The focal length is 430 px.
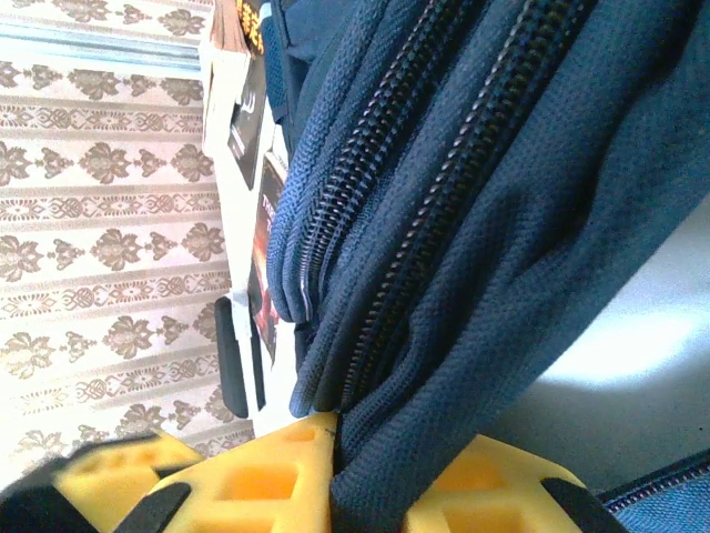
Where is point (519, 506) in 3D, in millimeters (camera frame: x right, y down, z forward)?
(22, 32, 57)

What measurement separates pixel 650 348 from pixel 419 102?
0.485ft

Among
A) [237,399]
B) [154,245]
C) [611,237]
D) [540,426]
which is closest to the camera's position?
[611,237]

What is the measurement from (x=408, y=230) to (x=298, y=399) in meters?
0.04

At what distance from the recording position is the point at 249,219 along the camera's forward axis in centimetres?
57.0

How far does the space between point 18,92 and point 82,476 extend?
2.319 ft

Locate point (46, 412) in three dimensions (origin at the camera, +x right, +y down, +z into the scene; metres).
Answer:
(-0.449, 0.210, 0.615)

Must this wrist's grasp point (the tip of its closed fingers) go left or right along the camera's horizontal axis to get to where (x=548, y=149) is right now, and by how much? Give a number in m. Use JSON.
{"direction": "right", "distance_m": 0.023}

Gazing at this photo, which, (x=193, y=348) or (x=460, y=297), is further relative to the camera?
(x=193, y=348)

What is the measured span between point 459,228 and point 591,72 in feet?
0.08

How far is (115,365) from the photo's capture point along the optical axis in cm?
66.4

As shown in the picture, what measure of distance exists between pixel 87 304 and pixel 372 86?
724 mm

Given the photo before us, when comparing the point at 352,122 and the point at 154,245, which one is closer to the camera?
the point at 352,122

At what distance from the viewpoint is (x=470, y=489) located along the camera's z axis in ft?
0.21

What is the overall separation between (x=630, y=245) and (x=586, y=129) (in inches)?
0.61

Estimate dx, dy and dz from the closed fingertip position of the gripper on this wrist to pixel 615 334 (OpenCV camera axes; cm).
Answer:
(10.2, -0.8, 7.9)

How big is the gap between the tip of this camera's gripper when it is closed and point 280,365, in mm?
444

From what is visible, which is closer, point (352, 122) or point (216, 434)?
point (352, 122)

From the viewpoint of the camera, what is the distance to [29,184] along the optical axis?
634 millimetres

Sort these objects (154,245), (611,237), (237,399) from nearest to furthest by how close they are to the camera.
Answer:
1. (611,237)
2. (237,399)
3. (154,245)

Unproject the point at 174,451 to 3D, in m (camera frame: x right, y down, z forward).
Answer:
(-0.075, 0.076, 0.176)

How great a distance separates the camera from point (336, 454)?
0.07 m

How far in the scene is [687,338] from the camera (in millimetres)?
150

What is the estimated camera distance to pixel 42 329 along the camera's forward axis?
624 mm

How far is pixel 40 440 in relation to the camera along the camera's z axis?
0.61m

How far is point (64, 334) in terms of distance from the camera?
63.6cm

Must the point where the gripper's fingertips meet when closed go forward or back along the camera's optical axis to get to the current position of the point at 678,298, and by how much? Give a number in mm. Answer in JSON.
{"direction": "forward", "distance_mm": 58}
